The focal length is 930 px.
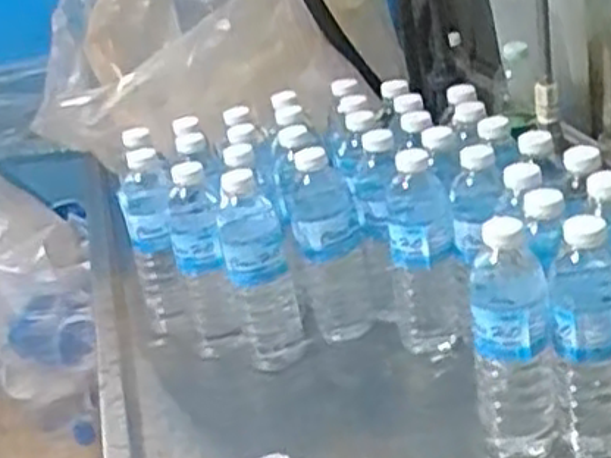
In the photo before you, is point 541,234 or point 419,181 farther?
point 419,181

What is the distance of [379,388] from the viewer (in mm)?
925

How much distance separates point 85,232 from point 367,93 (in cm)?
103.7

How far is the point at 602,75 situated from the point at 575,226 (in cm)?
68.3

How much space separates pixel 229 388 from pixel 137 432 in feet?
0.37

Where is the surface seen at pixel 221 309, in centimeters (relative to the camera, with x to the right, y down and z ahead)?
(-9.1, 8.7, 101.2)

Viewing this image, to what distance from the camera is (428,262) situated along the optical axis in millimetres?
907

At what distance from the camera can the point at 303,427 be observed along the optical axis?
35.76 inches

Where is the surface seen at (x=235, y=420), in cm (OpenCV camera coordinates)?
(-6.9, 19.0, 92.6)

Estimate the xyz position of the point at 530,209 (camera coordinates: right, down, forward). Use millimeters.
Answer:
(186, -16, 760)

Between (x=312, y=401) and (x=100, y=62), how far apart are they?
601 mm

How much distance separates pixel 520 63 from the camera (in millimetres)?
1198

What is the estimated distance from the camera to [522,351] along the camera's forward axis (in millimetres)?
722

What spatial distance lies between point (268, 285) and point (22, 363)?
1.09m

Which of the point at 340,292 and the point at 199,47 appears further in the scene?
the point at 199,47

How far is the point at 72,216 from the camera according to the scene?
1.94 meters

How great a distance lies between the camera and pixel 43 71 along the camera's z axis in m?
1.69

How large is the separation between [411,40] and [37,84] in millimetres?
713

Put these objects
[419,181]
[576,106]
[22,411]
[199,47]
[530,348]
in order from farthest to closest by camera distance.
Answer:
[22,411] > [576,106] > [199,47] > [419,181] > [530,348]

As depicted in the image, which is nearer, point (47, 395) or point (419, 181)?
point (419, 181)

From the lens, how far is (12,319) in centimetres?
183.4

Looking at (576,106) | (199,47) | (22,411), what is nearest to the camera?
(199,47)

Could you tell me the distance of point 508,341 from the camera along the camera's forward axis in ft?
2.37
